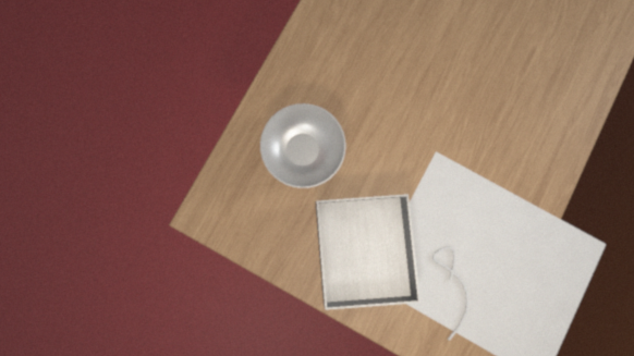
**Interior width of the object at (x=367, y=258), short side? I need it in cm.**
18.9

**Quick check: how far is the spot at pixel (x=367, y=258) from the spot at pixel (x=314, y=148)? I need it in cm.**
27.4

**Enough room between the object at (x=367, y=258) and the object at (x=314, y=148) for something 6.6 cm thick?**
No

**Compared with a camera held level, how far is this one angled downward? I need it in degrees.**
84

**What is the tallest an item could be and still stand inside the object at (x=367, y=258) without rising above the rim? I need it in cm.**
6.0

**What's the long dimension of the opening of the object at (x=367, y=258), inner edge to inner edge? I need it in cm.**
21.5

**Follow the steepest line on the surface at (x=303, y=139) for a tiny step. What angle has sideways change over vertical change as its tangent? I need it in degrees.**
90

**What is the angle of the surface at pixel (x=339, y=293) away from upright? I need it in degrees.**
90

